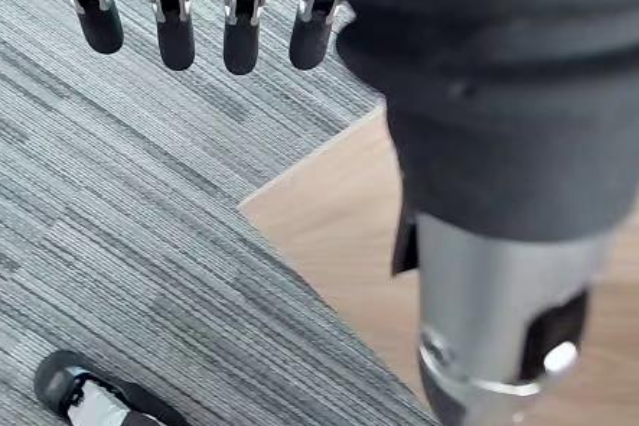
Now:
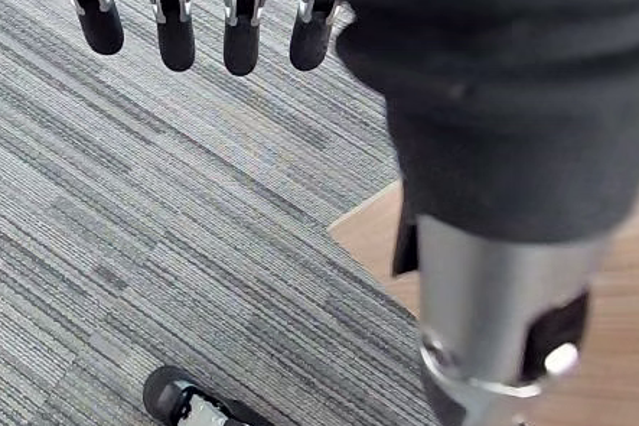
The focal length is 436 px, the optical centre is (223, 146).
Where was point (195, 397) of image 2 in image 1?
[88, 383]
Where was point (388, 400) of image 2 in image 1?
[290, 375]
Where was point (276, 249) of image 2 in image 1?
[186, 225]
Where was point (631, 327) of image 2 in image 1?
hidden
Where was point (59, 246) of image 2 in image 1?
out of view
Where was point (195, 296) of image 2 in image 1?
[96, 277]
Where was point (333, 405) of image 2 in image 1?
[236, 382]
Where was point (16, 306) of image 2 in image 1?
out of view
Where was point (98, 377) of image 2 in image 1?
out of view
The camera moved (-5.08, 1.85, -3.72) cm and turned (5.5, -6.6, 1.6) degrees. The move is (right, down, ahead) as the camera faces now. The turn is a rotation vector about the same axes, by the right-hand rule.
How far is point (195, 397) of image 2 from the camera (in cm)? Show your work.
Match in image 1: (88, 383)
Lens distortion: small
Corrected for the turn = (88, 383) rotated by (-5.5, 6.6, -1.6) degrees = (143, 436)
Disparity in x = 143 - 195 = -52 px
Pixels from centre = 143 - 223 = -80 px
Depth = (focal length * move right - pixels from centre * move ahead) / disparity = (436 * (-5.08) - (-80) * (-3.72)) / (-52) = (-2214.88 - 297.6) / (-52) = -2512.48 / (-52) = 48.3 cm
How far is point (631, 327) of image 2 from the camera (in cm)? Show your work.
Match in image 1: hidden, so can't triangulate
Depth ~ 30.0 cm
